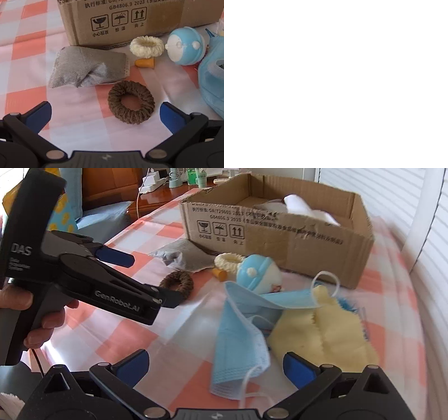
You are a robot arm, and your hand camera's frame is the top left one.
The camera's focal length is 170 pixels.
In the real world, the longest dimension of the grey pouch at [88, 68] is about 9 centimetres.
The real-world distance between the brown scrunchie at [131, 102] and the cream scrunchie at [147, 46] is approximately 7 centimetres.
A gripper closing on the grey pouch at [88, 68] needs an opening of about 4 centimetres.
